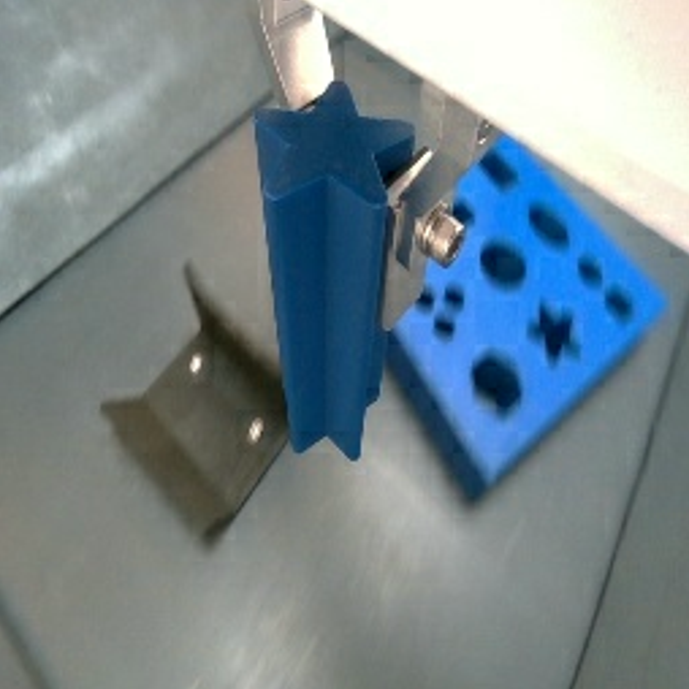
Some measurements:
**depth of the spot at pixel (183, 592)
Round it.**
31 cm

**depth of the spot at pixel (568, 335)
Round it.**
37 cm

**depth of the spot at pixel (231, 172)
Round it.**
49 cm

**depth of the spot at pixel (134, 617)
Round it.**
30 cm

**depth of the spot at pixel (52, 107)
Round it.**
41 cm

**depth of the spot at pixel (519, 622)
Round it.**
32 cm

